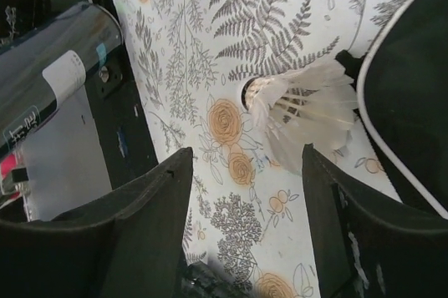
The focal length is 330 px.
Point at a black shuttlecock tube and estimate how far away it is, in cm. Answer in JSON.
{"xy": [29, 78], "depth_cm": 25.8}
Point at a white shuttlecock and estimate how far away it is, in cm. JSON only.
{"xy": [298, 108], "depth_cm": 22.9}
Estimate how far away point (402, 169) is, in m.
0.159
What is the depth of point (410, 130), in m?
0.158
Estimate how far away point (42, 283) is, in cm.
4.7
